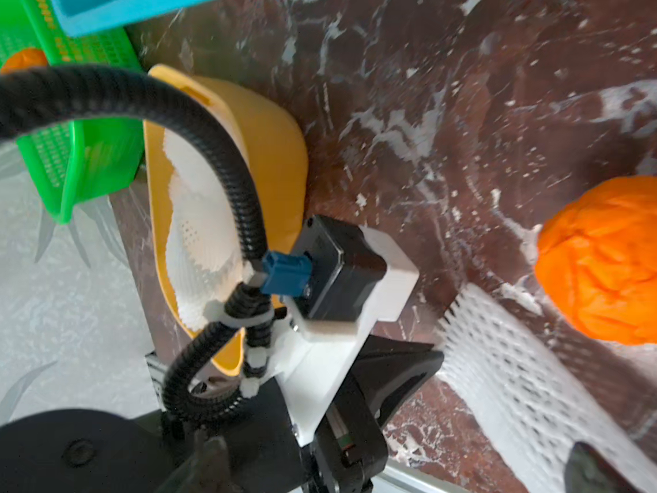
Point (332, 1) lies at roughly 26.6 centimetres from the camera.
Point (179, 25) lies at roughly 42.1 centimetres from the camera.
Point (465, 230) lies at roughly 23.5 centimetres from the camera.
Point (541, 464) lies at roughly 20.9 centimetres from the camera.
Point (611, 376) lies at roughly 19.0 centimetres from the camera.
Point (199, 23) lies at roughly 39.1 centimetres from the camera.
